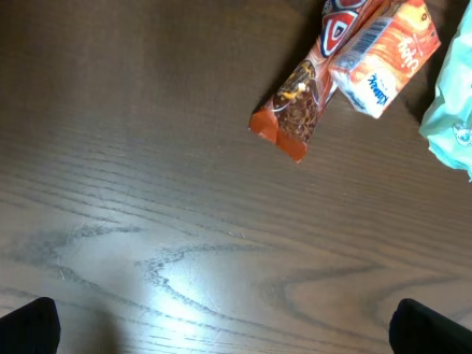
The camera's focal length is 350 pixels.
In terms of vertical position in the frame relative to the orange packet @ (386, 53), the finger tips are further down.
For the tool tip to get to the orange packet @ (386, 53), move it 11.0 cm right, 5.5 cm up and 18.1 cm forward.
